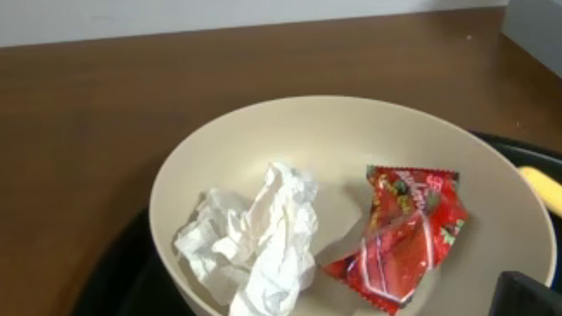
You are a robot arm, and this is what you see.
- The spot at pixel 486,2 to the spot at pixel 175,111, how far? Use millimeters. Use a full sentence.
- distance from the spot at pixel 486,2 to the spot at pixel 175,111 is roughly 405 millimeters
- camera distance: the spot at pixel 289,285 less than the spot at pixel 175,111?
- yes
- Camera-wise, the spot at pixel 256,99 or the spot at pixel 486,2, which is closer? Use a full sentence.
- From the camera's viewpoint, the closer of the spot at pixel 256,99 and the spot at pixel 486,2 is the spot at pixel 256,99.
